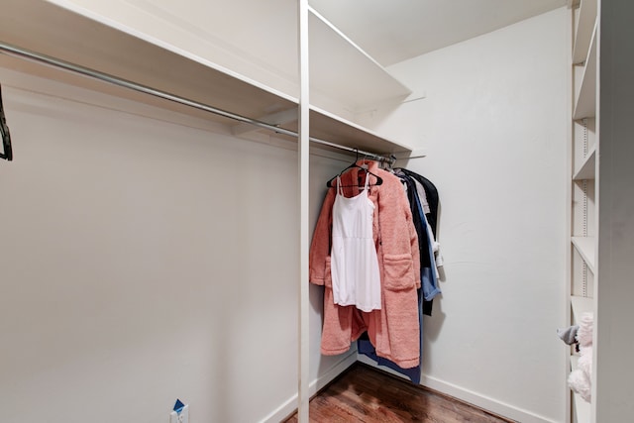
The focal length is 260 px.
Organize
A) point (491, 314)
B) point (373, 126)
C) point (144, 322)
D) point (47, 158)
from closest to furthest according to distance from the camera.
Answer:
point (47, 158), point (144, 322), point (491, 314), point (373, 126)

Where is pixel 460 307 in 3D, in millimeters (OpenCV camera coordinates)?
(948, 636, 1726)

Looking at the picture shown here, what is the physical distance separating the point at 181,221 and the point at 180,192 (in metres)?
0.12

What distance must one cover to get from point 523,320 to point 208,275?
1.77 metres

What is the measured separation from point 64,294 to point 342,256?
47.6 inches

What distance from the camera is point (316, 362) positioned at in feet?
5.90

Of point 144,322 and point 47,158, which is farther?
point 144,322

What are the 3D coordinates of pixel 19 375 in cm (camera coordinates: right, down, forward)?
(-89, 49, 78)

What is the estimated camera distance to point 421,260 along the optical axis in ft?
5.40

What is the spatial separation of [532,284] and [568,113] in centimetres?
94

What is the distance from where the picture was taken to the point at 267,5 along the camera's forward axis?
3.64 feet

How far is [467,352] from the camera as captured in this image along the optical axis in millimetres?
1697

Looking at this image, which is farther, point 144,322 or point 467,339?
point 467,339

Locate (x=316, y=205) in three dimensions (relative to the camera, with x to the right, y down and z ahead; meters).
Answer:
(0.00, -0.04, 1.82)

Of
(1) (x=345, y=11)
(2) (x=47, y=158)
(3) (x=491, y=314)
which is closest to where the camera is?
(2) (x=47, y=158)

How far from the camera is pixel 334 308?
161 cm

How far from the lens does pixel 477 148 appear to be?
1.64 metres

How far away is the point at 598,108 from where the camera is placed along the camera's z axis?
1.48 feet

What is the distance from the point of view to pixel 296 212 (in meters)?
1.60

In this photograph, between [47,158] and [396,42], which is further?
[396,42]

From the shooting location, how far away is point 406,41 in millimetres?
1663

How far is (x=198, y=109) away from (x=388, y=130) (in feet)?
4.71

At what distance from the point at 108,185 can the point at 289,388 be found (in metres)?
1.45
